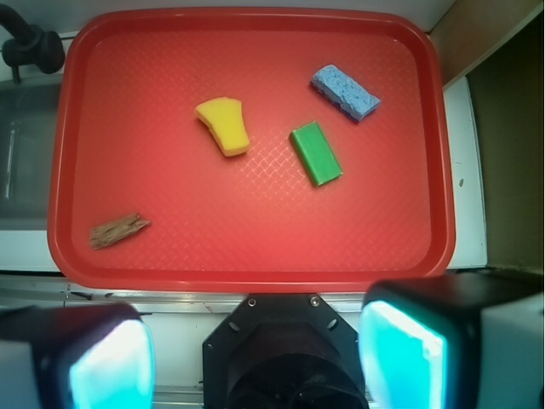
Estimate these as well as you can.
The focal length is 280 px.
Input: If a line-scan sensor read this frame column by column starting from the right edge, which would it capture first, the green block at (314, 153) or the wood chip at (118, 231)? Answer in JSON.
Output: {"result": "the green block"}
Input: To crop this photo so the wood chip at (118, 231) stays in but the yellow sponge at (225, 124) is cut off, which side should I trim from, right or left? Answer in JSON.
Output: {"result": "right"}
Input: Suppose the robot picks up the yellow sponge at (225, 124), then the green block at (314, 153). Which way does its hand move between the picks, right or left? Answer in JSON.
Output: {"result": "right"}
